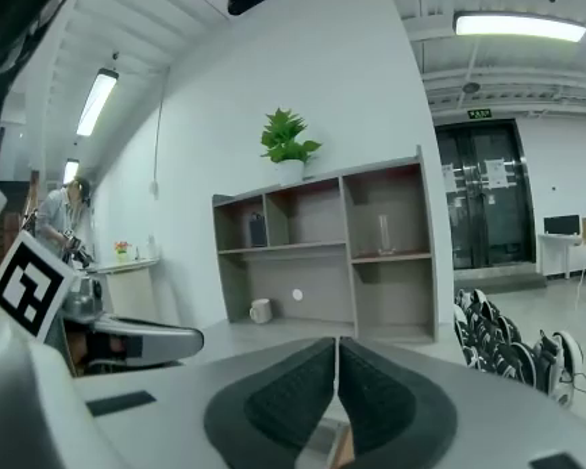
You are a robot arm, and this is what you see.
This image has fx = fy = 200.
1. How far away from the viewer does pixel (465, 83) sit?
The camera sees pixel (465, 83) at a depth of 137.7 centimeters.
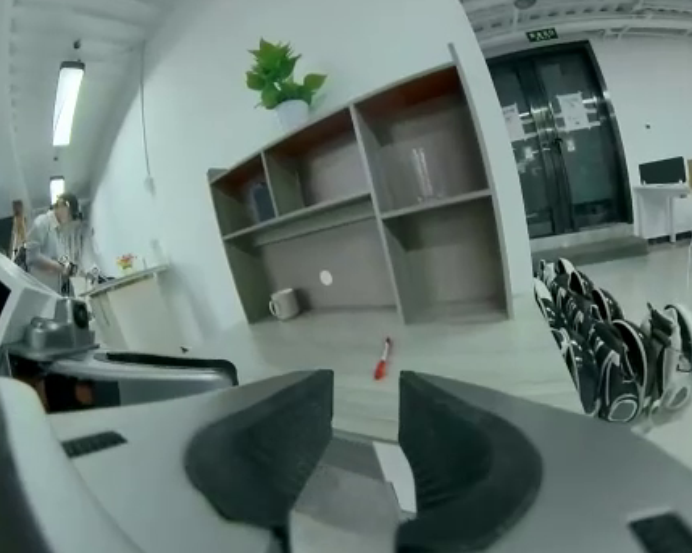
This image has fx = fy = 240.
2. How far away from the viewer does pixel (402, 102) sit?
The camera sees pixel (402, 102) at a depth of 49.9 centimeters.
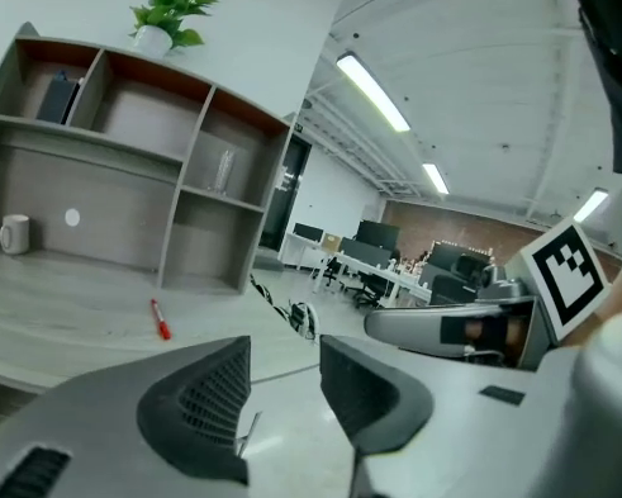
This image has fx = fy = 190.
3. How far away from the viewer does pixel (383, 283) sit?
The camera sees pixel (383, 283) at a depth of 281.8 centimeters.
